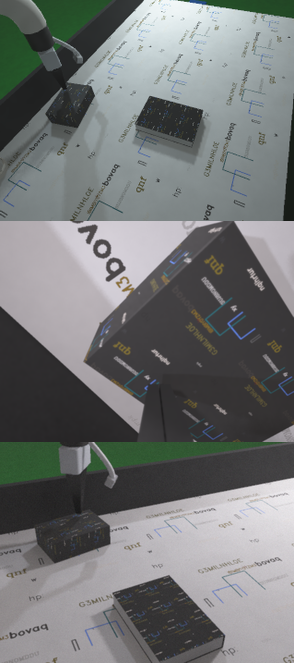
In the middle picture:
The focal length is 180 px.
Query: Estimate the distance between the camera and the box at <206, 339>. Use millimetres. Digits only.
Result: 113
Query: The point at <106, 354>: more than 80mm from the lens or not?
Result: Yes
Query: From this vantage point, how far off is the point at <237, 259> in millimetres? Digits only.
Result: 93
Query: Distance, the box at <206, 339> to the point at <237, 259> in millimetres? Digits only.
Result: 47
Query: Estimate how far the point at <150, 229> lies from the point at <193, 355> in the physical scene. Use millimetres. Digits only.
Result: 99
